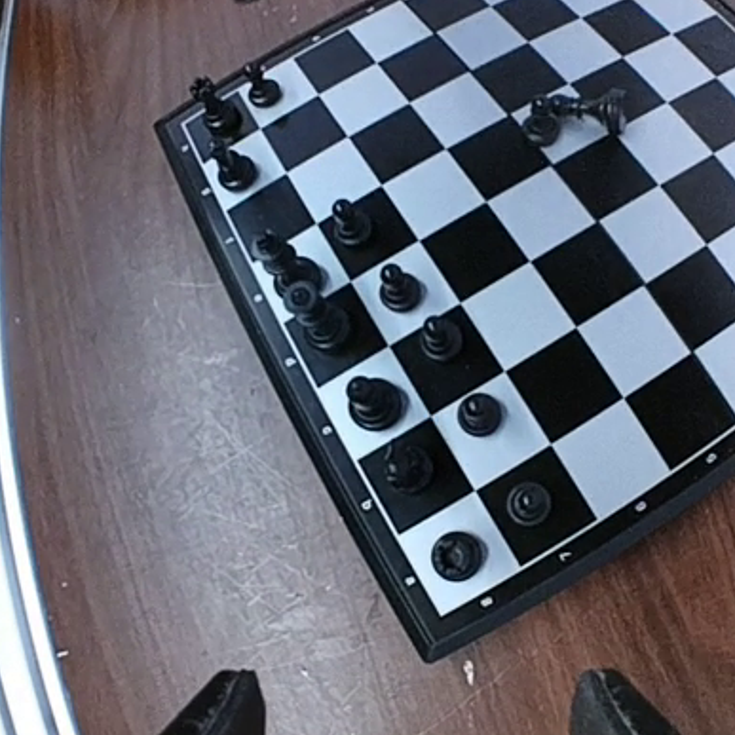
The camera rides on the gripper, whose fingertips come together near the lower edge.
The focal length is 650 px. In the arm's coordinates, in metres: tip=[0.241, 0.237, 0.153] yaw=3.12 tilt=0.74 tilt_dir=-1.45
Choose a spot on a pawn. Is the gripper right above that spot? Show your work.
Pawn: at (399, 287)
Going straight down, the gripper lands at: (467, 631)
Error right in the picture ~ -0.020 m
Error up in the picture ~ 0.125 m
Picture right, in the arm's axes = (cos(yaw), sin(yaw)) = (cos(3.12), sin(3.12)) = (-1.000, 0.022)
Picture up, in the arm's axes = (-sin(yaw), cos(yaw)) = (-0.022, -1.000)
Move = error right * picture right + error up * picture up = -0.020 * (-1.000, 0.022) + 0.125 * (-0.022, -1.000) = (0.017, -0.125) m
Goal = tip + move = (0.241, 0.237) + (0.017, -0.125) = (0.258, 0.112) m
Distance to move = sqrt(0.017**2 + (-0.125)**2) = 0.126 m
Lined up (within 0.02 m)? 0.126 >= 0.02, so no
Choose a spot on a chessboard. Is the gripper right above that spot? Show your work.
Chessboard: at (551, 249)
Going straight down, the gripper lands at: (467, 631)
Error right in the picture ~ 0.039 m
Error up in the picture ~ 0.139 m
Picture right, in the arm's axes = (cos(yaw), sin(yaw)) = (cos(3.12), sin(3.12)) = (-1.000, 0.022)
Picture up, in the arm's axes = (-sin(yaw), cos(yaw)) = (-0.022, -1.000)
Move = error right * picture right + error up * picture up = 0.039 * (-1.000, 0.022) + 0.139 * (-0.022, -1.000) = (-0.042, -0.138) m
Goal = tip + move = (0.241, 0.237) + (-0.042, -0.138) = (0.199, 0.099) m
Distance to move = sqrt((-0.042)**2 + (-0.138)**2) = 0.144 m
Lined up (within 0.02 m)? 0.144 >= 0.02, so no
